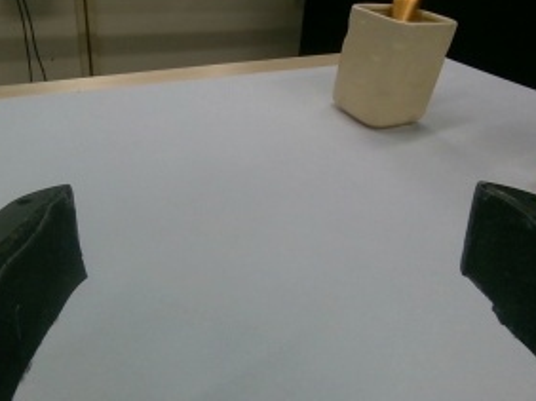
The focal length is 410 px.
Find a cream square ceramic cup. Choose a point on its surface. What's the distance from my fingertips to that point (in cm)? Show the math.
Where the fingertips would meet: pixel (265, 200), depth ≈ 11.4 cm
Cream square ceramic cup: pixel (394, 50), depth ≈ 38.0 cm
Forward = object depth − fingertip depth = 38.0 − 11.4 = 26.6 cm
Right of the fingertips ≈ 14.2 cm
Down from the fingertips ≈ -12.1 cm
Total distance = √(forward² + right² + down²) = √(26.6² + 14.2² + (-12.1)²) = 32.5 cm
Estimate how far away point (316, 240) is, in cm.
27.3
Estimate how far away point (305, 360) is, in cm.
19.9
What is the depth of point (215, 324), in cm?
21.1
